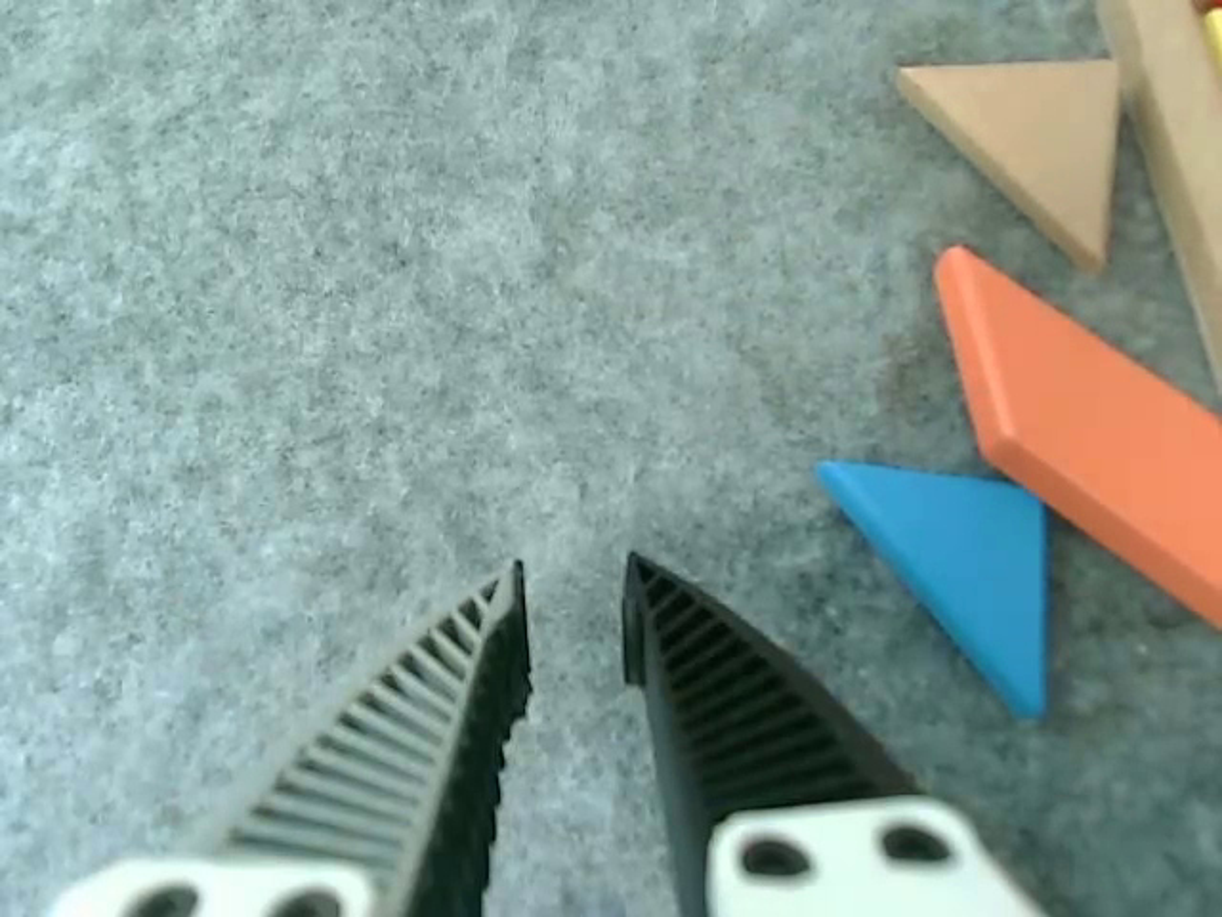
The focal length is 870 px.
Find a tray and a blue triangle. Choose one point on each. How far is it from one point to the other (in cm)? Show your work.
Tray: at (1175, 115), depth ≈ 13.1 cm
Blue triangle: at (955, 562), depth ≈ 12.4 cm
Offset in the image plane ≈ 7.6 cm
Depth offset = 13.1 − 12.4 = 0.7 cm
Straight-line distance = √(offset in the image plane² + depth offset²) = √(7.6² + 0.7²) = 7.6 cm
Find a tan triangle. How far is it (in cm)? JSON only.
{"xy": [1032, 125], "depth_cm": 13.5}
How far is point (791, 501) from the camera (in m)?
0.14
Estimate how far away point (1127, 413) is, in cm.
12.0
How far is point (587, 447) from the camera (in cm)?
14.4
